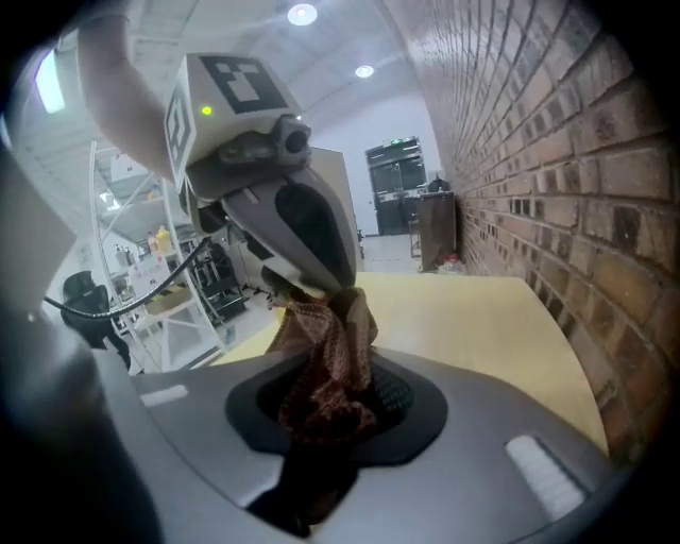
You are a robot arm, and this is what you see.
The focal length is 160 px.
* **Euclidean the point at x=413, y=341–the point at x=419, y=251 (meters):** 3.113
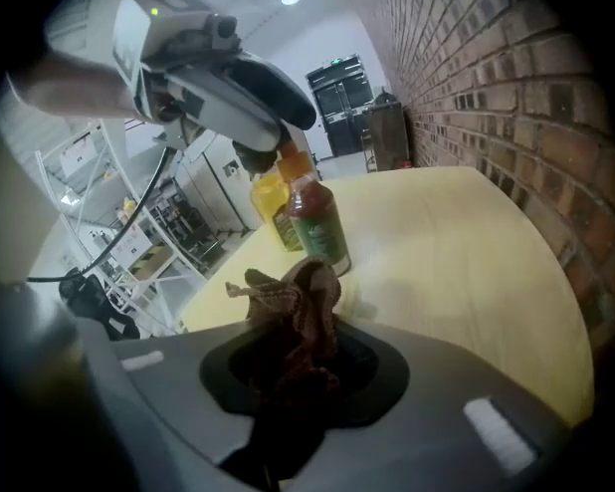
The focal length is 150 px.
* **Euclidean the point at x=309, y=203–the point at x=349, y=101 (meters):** 5.650
